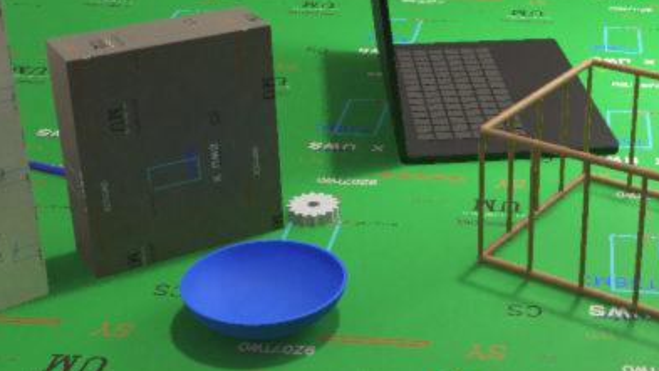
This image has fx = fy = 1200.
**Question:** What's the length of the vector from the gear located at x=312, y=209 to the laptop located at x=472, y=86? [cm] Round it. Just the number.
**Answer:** 33

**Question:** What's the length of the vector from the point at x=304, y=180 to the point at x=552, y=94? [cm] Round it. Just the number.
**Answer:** 32

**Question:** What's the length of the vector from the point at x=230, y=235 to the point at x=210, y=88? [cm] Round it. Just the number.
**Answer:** 14

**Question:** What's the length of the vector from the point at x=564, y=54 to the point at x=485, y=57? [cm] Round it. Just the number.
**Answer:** 10

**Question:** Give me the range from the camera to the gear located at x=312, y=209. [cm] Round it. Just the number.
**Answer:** 109

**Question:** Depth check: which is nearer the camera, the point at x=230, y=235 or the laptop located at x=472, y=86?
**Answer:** point at x=230, y=235

